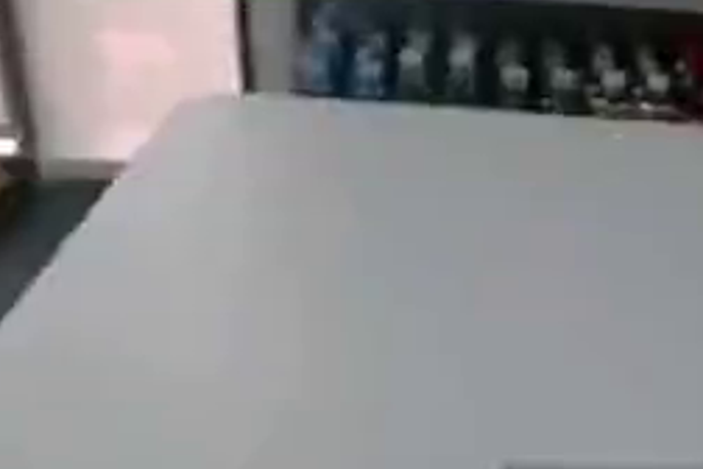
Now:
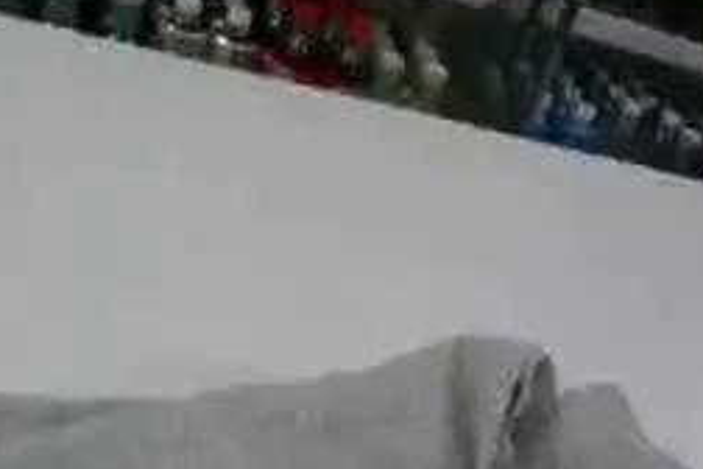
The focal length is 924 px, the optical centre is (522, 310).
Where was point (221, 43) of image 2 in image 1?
[644, 108]
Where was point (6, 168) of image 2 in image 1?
[610, 231]
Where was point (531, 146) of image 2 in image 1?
out of view
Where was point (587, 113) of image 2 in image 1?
out of view
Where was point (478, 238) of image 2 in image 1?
out of view
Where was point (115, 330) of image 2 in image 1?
out of view
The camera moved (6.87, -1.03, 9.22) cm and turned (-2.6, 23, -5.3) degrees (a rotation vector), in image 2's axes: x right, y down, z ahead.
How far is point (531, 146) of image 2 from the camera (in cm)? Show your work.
Same point in image 1: out of view, so can't triangulate
Depth by eye: about 62.6 cm
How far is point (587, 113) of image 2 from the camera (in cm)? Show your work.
Same point in image 1: out of view, so can't triangulate
Depth by eye: about 148.9 cm
